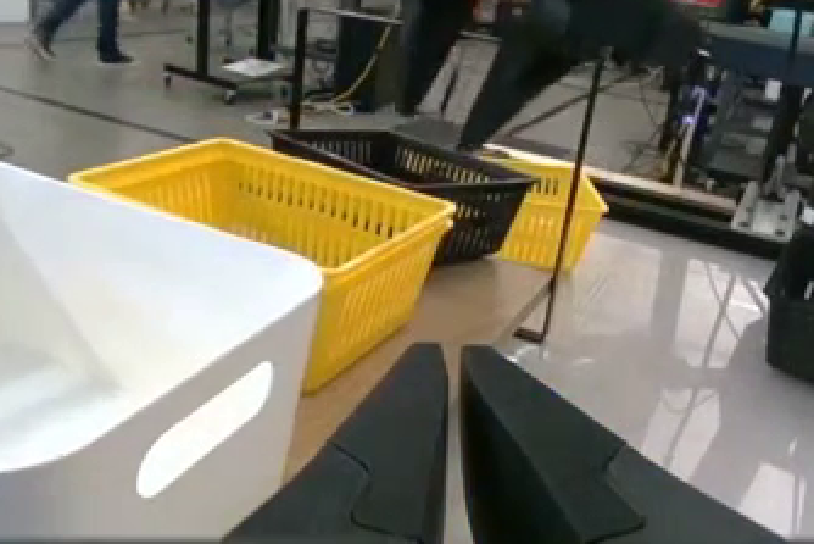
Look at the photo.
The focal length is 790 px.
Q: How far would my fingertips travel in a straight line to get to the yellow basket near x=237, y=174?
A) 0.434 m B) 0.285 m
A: A
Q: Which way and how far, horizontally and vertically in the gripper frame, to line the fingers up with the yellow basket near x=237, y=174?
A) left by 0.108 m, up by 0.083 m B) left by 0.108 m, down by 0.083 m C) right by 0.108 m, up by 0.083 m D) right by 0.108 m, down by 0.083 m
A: B
